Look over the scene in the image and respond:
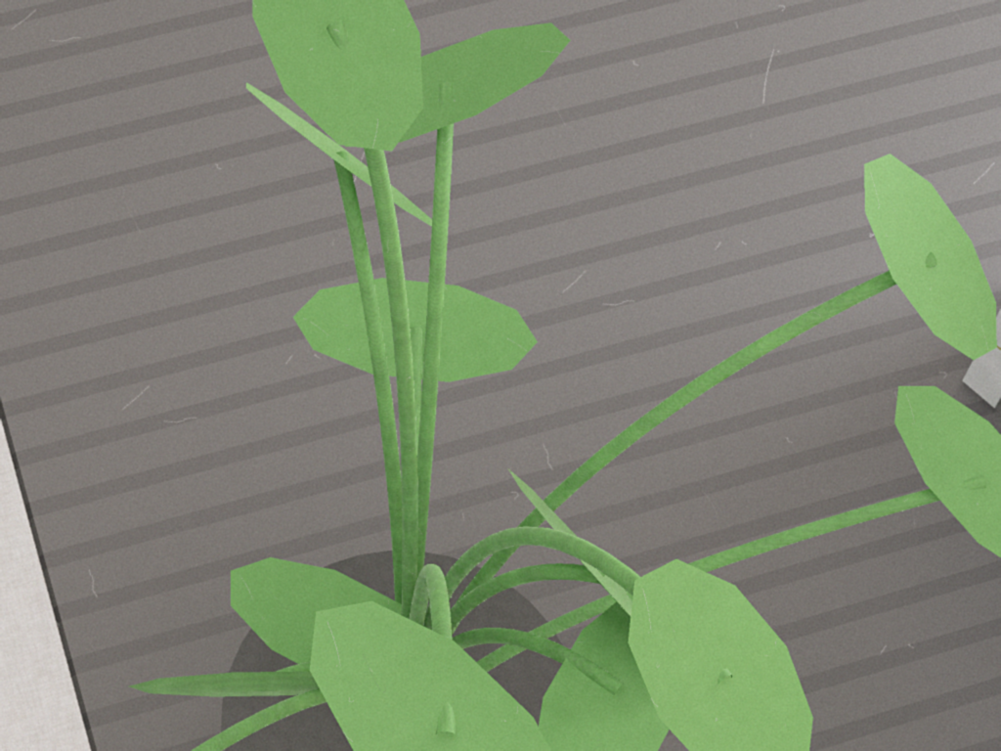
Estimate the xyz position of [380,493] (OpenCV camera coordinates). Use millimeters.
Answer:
(-42, 41, 892)

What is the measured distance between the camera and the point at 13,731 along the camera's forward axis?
1.572 meters

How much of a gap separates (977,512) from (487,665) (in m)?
0.144

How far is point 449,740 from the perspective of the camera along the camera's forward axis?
19.93 inches

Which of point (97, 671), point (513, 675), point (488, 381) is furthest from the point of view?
point (488, 381)

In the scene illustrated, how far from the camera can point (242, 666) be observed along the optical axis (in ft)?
2.496

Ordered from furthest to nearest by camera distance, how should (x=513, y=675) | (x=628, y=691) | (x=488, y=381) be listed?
(x=488, y=381)
(x=513, y=675)
(x=628, y=691)

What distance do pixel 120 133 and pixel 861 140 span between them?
0.909 ft

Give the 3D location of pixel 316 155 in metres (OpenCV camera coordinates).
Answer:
(-0.068, -0.081, 0.948)

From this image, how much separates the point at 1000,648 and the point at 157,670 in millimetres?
288

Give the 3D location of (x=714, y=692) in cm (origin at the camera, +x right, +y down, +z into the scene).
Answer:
(4.1, 6.0, 48.9)

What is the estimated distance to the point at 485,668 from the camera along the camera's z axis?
732mm

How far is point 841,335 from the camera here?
931 mm

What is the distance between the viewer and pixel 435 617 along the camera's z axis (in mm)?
526

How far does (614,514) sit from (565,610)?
0.131ft

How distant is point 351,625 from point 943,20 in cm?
56.0

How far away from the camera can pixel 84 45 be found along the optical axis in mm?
962

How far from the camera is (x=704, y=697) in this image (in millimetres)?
487

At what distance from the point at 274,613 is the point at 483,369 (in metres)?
0.097

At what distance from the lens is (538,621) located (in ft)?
2.537

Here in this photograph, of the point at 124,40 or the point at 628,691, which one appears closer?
the point at 628,691

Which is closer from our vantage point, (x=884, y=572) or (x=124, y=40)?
(x=884, y=572)
